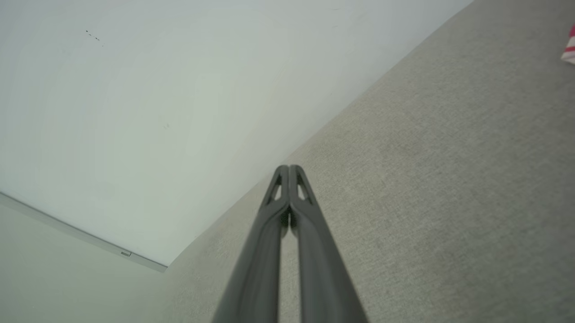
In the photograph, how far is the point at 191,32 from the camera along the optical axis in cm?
51.4

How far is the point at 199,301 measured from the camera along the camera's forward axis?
14.38 inches

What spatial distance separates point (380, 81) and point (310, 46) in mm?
232

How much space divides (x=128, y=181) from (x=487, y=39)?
943 millimetres

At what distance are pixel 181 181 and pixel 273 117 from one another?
0.387 m

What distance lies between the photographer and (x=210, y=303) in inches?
13.23

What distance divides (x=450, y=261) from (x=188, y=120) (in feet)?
2.122

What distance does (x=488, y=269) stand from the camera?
0.132 metres

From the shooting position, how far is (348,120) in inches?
14.72

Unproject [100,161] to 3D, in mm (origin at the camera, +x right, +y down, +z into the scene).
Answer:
(-598, 7, 699)

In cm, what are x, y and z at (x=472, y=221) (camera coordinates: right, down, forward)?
(13.4, 4.5, 15.3)

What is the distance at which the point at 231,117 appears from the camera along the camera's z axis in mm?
624

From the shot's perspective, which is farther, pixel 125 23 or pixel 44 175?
pixel 44 175

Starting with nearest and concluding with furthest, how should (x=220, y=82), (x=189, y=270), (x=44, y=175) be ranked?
(x=189, y=270)
(x=220, y=82)
(x=44, y=175)

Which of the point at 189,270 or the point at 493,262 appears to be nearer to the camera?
the point at 493,262

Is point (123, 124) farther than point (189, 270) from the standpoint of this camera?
Yes

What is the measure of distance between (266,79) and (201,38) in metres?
0.180

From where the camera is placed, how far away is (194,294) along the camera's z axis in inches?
15.58

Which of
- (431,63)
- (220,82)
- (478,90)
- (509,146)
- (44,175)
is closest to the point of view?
(509,146)

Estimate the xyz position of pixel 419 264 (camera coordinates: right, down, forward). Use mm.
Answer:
(100, 78, 162)

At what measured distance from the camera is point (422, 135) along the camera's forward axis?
0.231 meters

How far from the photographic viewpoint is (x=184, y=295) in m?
0.429

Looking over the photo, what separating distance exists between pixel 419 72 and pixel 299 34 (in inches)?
12.44
